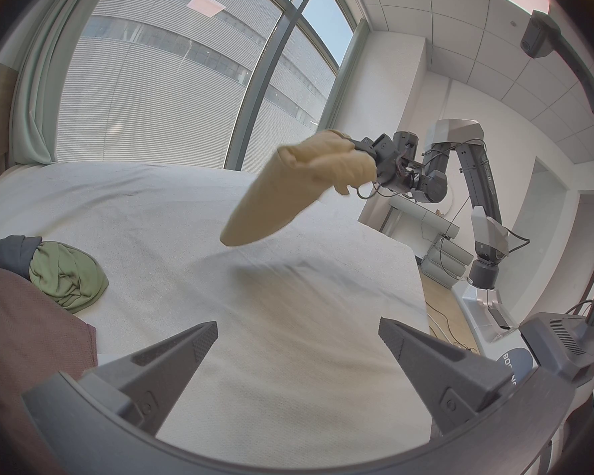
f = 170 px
> What's the distance to the point at (x=241, y=118) from the camera position?
48.5 inches
> Compare the depth of the point at (x=415, y=284) and the point at (x=407, y=108); which is closer to the camera?
the point at (x=415, y=284)
> the depth at the point at (x=392, y=383)?
7.5 inches
> How far is the point at (x=392, y=383) located from the point at (x=415, y=284)?
18.2 inches
> Range to the point at (x=369, y=297)?
15.1 inches
